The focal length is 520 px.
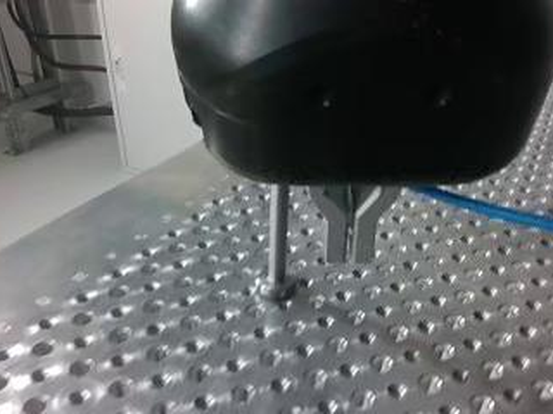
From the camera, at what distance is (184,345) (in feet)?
0.713

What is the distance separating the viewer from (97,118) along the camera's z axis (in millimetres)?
2144

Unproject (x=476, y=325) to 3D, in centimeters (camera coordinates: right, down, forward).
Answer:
(8.9, 5.3, 23.0)

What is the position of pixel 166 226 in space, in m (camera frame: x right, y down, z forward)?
(-0.060, 0.011, 0.293)

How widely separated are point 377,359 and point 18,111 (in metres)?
1.930

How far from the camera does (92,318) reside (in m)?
0.230

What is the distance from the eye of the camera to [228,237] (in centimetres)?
28.5

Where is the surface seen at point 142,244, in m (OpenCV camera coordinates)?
(-0.070, 0.019, 0.278)

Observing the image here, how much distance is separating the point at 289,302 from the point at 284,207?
0.151 ft

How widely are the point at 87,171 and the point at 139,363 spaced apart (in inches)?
68.38

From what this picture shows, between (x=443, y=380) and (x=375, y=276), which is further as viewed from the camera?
(x=375, y=276)

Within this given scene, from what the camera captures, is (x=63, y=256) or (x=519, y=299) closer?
(x=519, y=299)

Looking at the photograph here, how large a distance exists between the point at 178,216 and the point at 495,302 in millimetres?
174

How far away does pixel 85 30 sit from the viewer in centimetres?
190.1

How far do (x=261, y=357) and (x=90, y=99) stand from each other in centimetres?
202.6

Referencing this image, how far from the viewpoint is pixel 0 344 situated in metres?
0.217

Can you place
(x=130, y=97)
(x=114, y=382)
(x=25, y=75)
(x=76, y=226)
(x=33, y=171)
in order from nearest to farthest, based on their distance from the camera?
(x=114, y=382) < (x=76, y=226) < (x=130, y=97) < (x=33, y=171) < (x=25, y=75)

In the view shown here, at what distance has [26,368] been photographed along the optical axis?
0.206m

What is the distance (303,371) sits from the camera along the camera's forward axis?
0.676 feet

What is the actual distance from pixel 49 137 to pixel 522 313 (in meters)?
2.093

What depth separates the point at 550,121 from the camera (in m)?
0.452

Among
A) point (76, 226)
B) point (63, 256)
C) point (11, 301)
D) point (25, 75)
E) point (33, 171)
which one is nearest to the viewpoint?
point (11, 301)

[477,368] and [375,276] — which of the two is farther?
[375,276]
